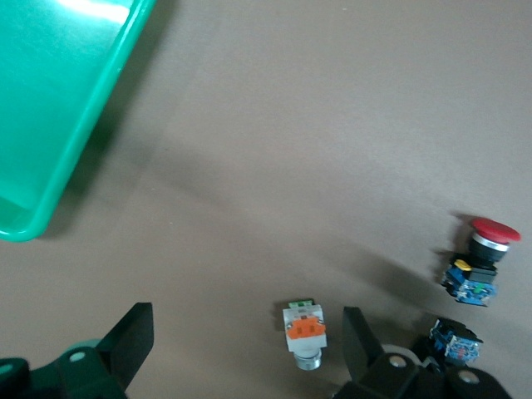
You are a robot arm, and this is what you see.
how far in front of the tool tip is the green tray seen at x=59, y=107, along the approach 10.6 centimeters
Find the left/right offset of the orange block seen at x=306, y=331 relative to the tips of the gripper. 4.5 centimeters to the right
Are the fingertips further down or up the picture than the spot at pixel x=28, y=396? up
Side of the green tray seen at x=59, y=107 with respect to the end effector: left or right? left
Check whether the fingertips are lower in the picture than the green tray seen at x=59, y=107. yes
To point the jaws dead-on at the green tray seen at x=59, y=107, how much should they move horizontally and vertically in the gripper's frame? 15.9 centimeters to the left, then 13.1 centimeters up
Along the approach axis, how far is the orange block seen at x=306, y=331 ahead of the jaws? 12.9 centimeters
